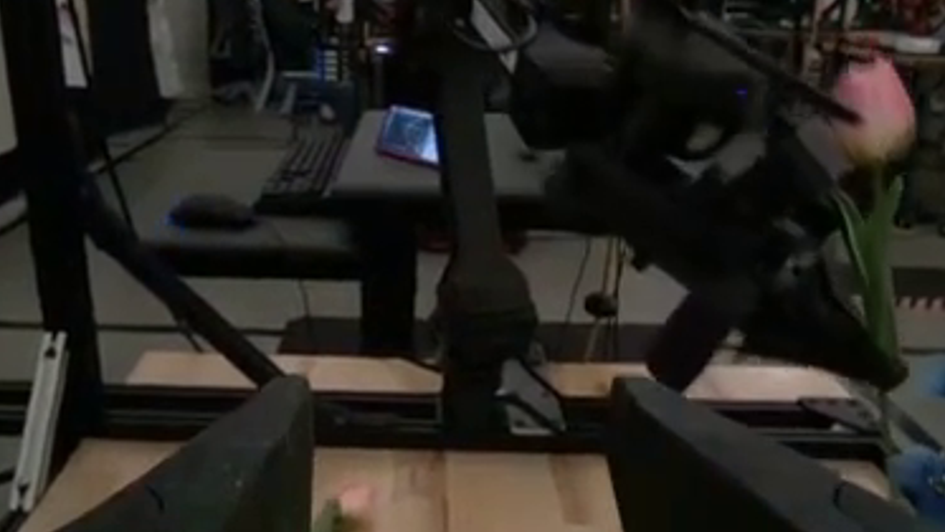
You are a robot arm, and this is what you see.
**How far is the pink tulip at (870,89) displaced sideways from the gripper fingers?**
right: 21.7 centimetres

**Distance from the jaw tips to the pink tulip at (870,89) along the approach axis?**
about 29.9 centimetres

